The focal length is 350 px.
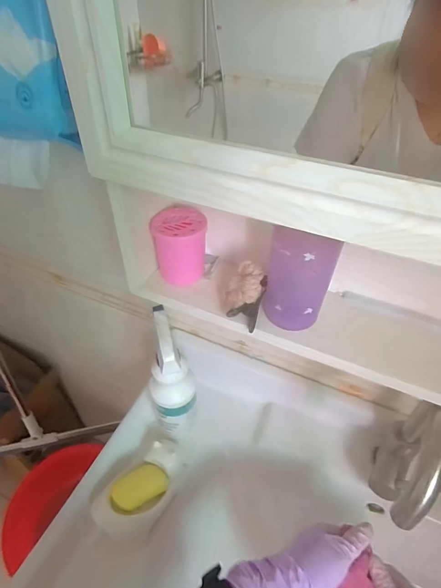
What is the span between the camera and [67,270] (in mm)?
663

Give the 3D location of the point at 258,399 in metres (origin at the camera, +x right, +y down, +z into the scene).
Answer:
(0.069, 0.188, 0.629)

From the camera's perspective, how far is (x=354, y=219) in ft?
0.81

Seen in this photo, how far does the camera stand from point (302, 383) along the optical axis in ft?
1.91

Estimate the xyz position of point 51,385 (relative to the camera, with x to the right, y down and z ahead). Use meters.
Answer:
(-0.499, 0.271, 1.038)

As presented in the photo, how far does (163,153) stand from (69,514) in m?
0.47

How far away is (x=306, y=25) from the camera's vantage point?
162.7cm

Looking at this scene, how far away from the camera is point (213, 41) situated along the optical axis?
1.73 m

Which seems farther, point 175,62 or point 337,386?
point 175,62

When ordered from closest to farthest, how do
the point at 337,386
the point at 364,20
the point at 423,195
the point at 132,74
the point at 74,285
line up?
the point at 423,195
the point at 337,386
the point at 74,285
the point at 364,20
the point at 132,74

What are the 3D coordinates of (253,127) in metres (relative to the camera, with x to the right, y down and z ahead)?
(0.193, -0.973, 2.052)

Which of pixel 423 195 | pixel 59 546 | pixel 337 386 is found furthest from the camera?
pixel 337 386

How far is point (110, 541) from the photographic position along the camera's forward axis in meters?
0.45

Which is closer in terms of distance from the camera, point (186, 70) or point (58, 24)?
point (58, 24)

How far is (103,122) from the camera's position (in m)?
0.28

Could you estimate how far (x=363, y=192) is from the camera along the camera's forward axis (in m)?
0.23

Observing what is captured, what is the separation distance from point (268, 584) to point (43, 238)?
0.60 m

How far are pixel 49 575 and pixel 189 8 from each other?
2.02 meters

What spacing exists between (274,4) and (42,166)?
1803 mm

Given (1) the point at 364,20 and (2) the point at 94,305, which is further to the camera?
(1) the point at 364,20

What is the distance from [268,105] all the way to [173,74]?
53.5cm

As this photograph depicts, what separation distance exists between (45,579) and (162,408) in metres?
0.24

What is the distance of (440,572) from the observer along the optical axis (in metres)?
0.49
